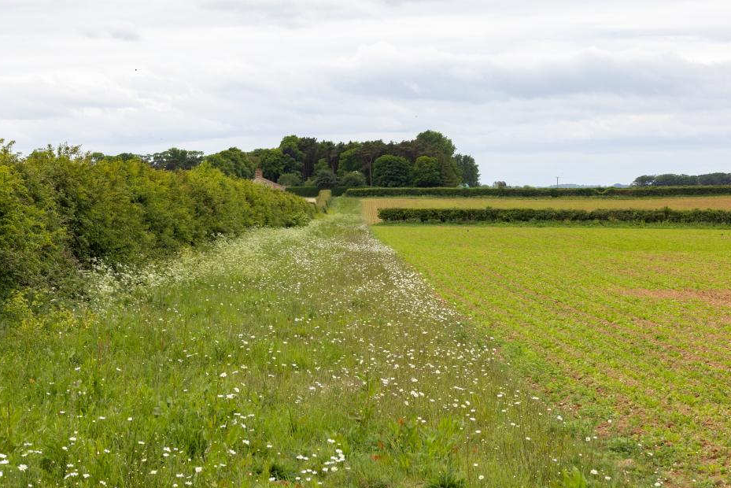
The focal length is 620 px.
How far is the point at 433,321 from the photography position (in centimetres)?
1404

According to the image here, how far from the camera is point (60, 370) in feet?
25.7

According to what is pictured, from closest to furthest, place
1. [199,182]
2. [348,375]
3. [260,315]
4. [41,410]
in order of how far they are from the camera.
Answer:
[41,410], [348,375], [260,315], [199,182]

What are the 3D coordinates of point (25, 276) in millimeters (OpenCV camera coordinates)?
(-6470, 625, 11853)

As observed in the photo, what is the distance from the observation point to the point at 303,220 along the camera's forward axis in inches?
2279

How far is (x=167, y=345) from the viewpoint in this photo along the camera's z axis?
378 inches

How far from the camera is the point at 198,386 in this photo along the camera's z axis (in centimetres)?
750

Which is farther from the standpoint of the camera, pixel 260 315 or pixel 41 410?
pixel 260 315

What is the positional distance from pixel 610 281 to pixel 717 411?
15447 mm

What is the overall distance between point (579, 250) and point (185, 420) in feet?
115

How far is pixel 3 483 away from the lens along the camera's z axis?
4.92 meters

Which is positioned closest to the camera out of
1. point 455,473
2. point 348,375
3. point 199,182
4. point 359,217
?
point 455,473

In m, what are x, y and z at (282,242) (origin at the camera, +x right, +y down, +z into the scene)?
(-4.25, -0.09, 32.01)

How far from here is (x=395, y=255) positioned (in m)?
33.7

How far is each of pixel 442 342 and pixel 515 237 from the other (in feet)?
131

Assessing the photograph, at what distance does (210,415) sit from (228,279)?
10.5 meters

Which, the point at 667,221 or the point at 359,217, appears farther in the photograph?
the point at 359,217

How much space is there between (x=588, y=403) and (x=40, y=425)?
7.02 meters

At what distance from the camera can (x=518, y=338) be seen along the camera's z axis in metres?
13.4

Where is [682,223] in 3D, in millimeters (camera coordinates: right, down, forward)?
(32559, -2045, 63704)

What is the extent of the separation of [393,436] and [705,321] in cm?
1187

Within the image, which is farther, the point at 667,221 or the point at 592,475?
the point at 667,221

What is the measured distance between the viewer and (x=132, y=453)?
18.5ft
